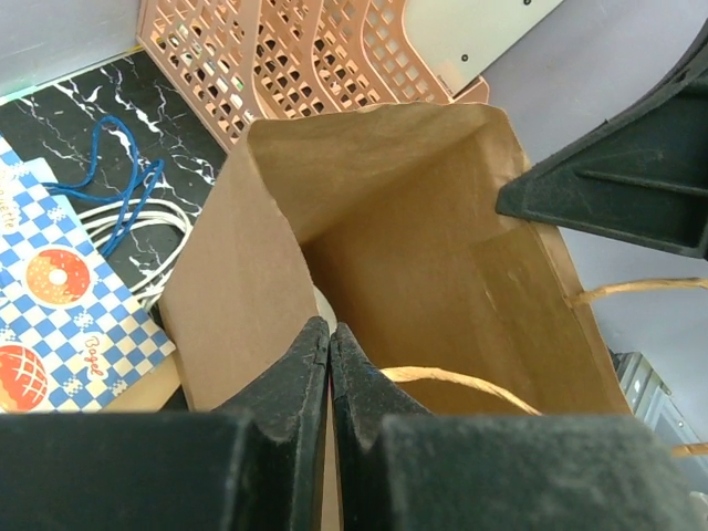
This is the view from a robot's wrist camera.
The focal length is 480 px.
Find the distance between the bag located at (406, 243) and the camera. Answer in cm. Answer: 27.3 cm
Figure out whether pixel (279, 281) or pixel (86, 207) is nearer the camera. Answer: pixel (279, 281)
Which is closest to the camera between pixel (599, 177) and pixel (49, 301)? Answer: pixel (599, 177)
Where along the depth axis is pixel (311, 107), counting from the camera in cm? Answer: 58.2 cm
Range to pixel (277, 58) in cm? Answer: 59.2 cm
